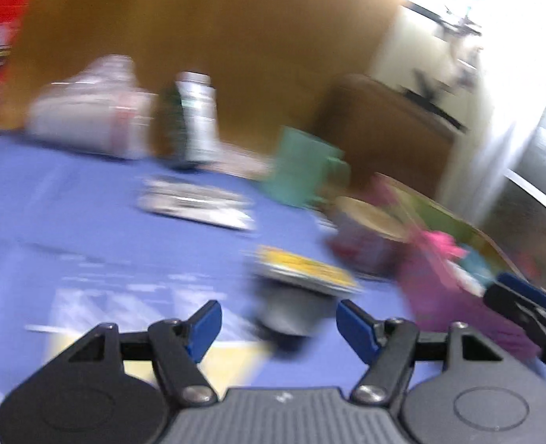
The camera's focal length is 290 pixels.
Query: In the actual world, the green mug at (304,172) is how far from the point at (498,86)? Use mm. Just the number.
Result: 582
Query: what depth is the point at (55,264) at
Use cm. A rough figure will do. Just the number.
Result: 15
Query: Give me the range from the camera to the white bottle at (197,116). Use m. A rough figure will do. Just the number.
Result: 0.34
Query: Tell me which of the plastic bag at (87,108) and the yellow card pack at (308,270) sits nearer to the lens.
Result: yellow card pack
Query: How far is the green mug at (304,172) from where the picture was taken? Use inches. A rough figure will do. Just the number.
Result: 15
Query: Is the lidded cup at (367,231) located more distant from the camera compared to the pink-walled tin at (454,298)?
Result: Yes
